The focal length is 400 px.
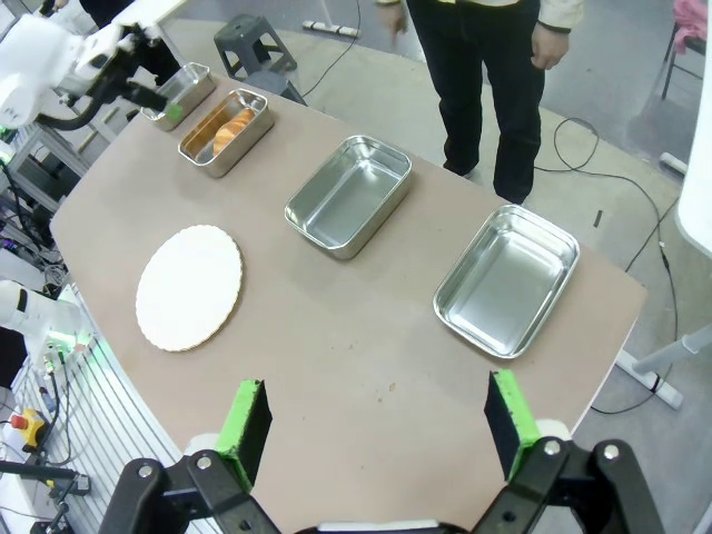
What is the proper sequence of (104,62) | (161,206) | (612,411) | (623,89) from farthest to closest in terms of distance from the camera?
(623,89) → (612,411) → (161,206) → (104,62)

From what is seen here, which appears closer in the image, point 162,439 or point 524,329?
point 524,329

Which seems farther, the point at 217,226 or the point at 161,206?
the point at 161,206

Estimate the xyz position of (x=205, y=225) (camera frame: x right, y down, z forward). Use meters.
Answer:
(-0.268, -0.088, 0.676)

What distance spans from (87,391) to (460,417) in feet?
2.796

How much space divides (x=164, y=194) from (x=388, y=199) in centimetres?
49.4

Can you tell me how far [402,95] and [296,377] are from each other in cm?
180.7

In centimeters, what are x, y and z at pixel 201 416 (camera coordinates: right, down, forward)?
(-23.2, 21.2, 54.8)

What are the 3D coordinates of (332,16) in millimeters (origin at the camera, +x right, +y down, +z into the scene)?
(-174, -1826, 2434)

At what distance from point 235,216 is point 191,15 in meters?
3.811

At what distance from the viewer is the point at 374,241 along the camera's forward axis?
0.591 metres

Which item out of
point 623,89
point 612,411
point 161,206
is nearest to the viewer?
point 161,206

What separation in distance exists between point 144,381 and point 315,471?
1.102 ft

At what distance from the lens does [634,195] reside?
138.6cm

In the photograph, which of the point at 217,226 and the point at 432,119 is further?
the point at 432,119

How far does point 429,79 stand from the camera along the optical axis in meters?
1.954

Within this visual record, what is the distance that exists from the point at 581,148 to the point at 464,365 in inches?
59.70

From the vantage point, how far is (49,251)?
202.3 centimetres

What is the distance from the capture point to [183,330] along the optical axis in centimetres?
60.1

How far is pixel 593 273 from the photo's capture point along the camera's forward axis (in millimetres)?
486

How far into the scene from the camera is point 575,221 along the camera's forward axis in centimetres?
142.5

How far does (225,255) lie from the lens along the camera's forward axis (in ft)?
2.095

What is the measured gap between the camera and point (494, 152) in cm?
165.7
